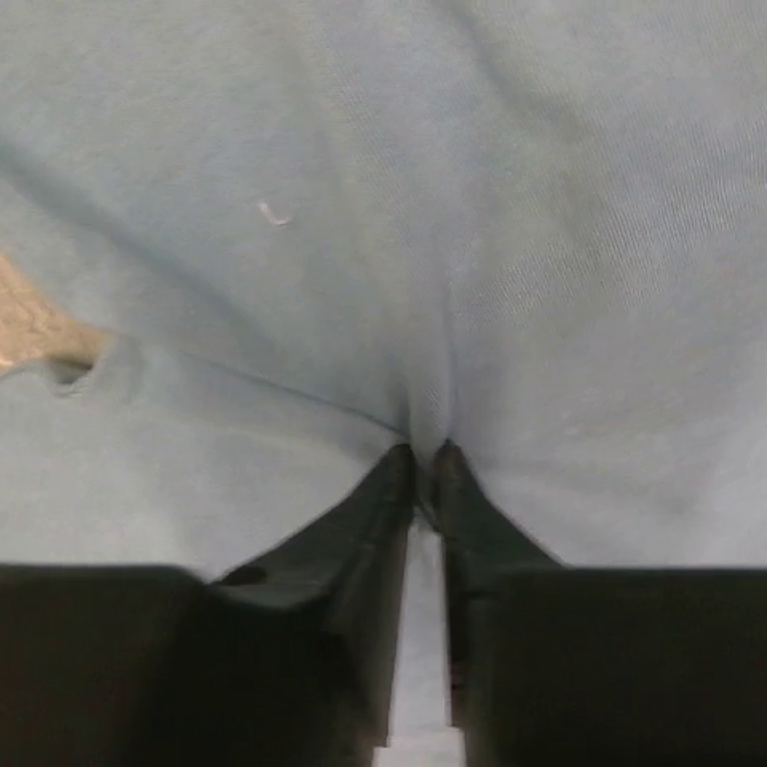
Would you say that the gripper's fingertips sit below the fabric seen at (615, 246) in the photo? yep
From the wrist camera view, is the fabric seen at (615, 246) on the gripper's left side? nope
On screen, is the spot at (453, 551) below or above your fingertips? below
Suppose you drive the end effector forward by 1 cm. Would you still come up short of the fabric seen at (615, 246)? yep
